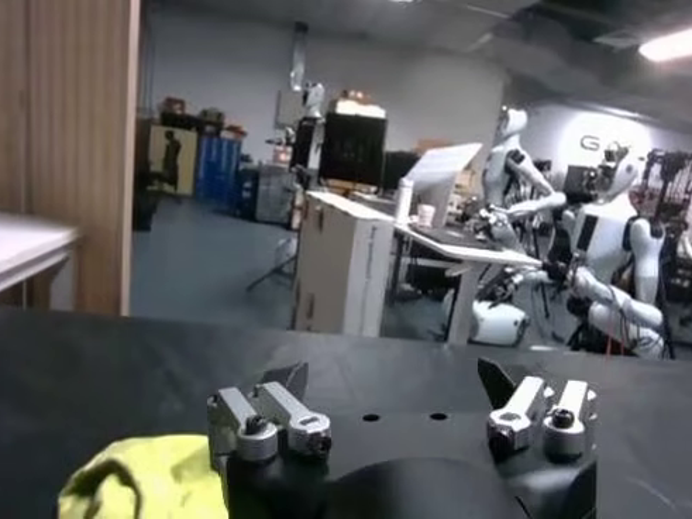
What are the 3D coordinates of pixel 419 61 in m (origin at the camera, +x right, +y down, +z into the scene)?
(0.893, -2.395, 5.547)

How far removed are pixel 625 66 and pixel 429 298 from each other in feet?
11.739

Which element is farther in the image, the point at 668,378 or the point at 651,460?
the point at 668,378

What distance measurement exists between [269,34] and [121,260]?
18.054ft

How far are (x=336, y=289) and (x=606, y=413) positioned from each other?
0.942m

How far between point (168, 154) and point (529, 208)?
16.597 feet

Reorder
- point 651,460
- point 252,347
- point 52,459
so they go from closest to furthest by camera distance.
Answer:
point 52,459 < point 651,460 < point 252,347

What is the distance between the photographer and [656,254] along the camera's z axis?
1.770m

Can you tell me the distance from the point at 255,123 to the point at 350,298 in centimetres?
522.2

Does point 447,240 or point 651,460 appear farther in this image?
point 447,240

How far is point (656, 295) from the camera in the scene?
5.880 ft

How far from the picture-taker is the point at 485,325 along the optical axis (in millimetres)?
2917

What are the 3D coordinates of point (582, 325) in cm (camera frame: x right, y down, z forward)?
(119.5, 33.0, 224.7)

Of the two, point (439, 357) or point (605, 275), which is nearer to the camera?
point (439, 357)

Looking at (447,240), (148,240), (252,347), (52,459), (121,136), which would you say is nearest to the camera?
(52,459)

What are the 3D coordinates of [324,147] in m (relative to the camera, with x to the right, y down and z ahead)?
(-0.103, -0.567, 2.363)

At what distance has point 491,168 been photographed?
3.085 m

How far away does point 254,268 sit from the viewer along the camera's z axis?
403.6 centimetres

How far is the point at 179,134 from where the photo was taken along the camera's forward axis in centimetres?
623.3

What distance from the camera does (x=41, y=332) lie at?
0.524m

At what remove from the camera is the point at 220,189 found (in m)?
6.275

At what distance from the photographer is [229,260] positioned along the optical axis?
4170 millimetres

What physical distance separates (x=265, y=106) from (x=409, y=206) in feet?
14.526
